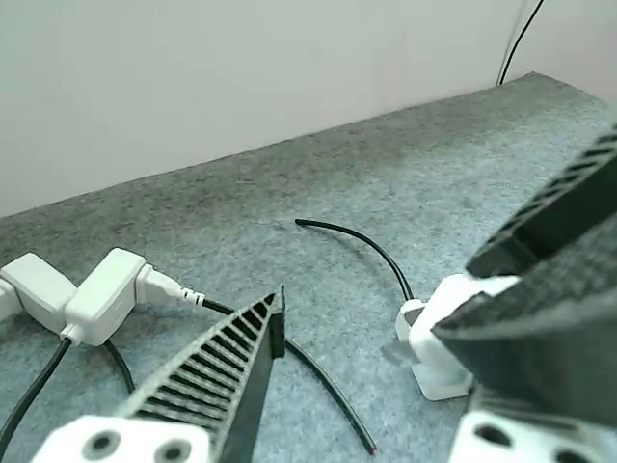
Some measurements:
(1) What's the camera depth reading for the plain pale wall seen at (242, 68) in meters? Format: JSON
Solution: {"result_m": 0.351}
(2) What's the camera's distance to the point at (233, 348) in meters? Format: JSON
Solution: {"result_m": 0.100}
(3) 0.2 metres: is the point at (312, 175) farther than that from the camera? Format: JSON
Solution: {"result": true}
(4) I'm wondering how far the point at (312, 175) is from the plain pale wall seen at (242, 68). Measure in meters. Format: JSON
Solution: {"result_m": 0.103}
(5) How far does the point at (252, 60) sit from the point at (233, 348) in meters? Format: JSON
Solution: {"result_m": 0.302}
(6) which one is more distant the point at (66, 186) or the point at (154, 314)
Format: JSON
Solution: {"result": "point at (66, 186)"}
